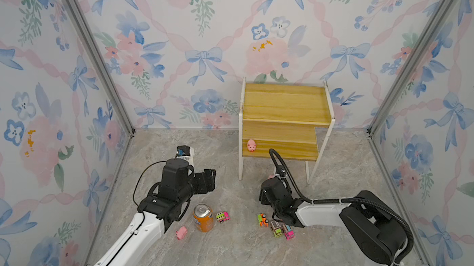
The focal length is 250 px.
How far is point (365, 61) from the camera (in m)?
0.995
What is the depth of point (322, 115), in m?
0.831
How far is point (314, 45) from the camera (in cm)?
95.2
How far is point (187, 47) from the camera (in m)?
0.948
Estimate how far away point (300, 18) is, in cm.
87.4
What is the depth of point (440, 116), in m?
0.853
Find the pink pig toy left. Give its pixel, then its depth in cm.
(182, 231), 89.1 cm
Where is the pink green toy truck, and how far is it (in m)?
(223, 216), 0.918 m
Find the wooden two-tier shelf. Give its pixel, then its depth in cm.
(280, 121), 79.8 cm
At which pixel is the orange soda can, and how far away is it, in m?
(203, 216), 0.834 m
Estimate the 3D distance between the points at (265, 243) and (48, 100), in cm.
80.8
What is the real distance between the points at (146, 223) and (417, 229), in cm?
99.3
